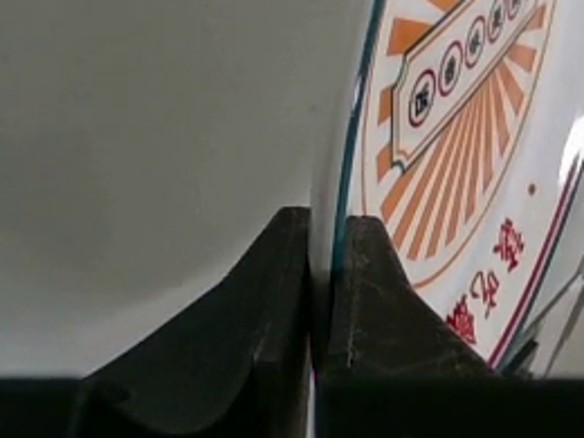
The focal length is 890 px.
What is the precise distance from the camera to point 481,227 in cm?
22.8

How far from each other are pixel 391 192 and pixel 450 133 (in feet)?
0.084

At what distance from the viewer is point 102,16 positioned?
0.523 ft

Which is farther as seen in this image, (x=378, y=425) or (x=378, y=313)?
(x=378, y=313)

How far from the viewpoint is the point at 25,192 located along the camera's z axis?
0.166 metres

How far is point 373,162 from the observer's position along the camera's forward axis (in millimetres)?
154

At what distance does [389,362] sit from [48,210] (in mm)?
105

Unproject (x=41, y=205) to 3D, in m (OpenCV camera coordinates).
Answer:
(-0.047, -0.003, 0.171)

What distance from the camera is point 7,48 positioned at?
0.145 m

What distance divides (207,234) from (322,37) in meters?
0.059

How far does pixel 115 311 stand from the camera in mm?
211

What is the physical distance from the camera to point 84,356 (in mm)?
209

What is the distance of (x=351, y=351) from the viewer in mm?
89

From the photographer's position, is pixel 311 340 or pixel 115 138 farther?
pixel 115 138

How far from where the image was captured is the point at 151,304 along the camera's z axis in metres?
0.224

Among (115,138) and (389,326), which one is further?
(115,138)

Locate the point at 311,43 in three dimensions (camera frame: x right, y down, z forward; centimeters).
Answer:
(0.5, -4.6, 22.7)

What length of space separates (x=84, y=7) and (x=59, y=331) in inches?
2.95

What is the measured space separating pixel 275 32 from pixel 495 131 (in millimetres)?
58

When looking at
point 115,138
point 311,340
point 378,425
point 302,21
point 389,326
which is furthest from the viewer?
point 302,21

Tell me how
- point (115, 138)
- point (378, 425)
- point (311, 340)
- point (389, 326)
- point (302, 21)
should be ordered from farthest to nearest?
1. point (302, 21)
2. point (115, 138)
3. point (311, 340)
4. point (389, 326)
5. point (378, 425)

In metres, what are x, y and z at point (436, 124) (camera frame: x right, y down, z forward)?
(0.029, -0.019, 0.175)

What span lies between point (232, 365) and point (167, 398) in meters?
0.012
